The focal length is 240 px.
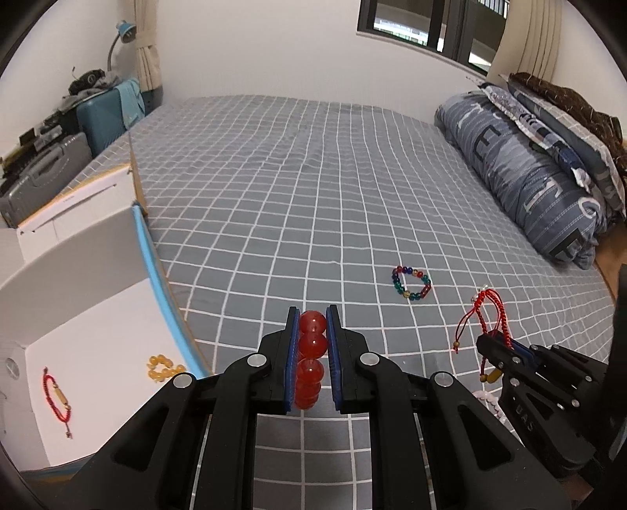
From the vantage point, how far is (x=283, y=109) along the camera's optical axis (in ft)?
2.82

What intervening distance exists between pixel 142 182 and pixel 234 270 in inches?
16.47

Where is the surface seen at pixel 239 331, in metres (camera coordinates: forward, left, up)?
(0.264, 0.084, -0.086)

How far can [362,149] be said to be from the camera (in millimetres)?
724

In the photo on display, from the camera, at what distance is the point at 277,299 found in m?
0.30

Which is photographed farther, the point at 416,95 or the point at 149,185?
the point at 416,95

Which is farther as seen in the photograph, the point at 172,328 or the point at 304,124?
the point at 304,124

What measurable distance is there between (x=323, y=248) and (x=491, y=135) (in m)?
0.78

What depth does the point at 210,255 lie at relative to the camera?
339mm

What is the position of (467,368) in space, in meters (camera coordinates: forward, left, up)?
(0.251, -0.211, -0.150)

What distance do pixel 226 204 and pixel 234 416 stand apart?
0.44 meters

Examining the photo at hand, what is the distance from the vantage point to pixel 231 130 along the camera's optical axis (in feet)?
2.39

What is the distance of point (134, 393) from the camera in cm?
18.4

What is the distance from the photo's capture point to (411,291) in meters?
0.34

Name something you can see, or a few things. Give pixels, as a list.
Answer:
- red bead bracelet (312, 345)
- open box (98, 314)
- red cord bracelet (59, 396)
- yellow bead bracelet (165, 369)

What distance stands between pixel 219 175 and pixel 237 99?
644mm

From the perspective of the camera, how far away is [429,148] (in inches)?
31.64
